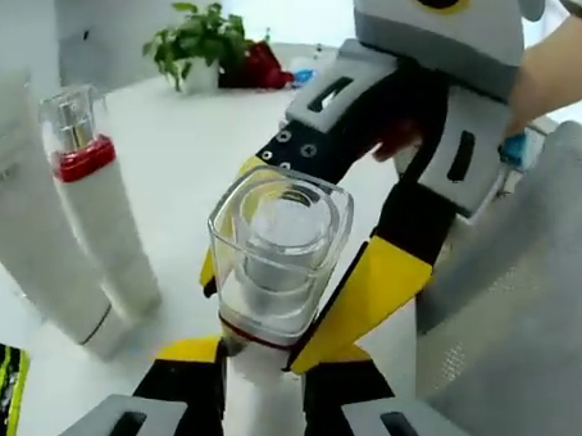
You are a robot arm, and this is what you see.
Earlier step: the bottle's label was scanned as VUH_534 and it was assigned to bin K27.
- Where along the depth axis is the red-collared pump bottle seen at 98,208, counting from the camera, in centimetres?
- 12.5 cm.
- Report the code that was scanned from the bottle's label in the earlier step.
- The scanned label code was VUH_534.
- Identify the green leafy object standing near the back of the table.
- It is a potted plant.
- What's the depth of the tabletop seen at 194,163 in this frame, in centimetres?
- 39.0 cm.
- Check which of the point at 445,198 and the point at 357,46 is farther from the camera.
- The point at 357,46.
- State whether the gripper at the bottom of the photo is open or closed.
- Partly open, around a bottle
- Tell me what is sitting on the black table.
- The table is actually white, and it has items such as a potted plant and a bottle on it.
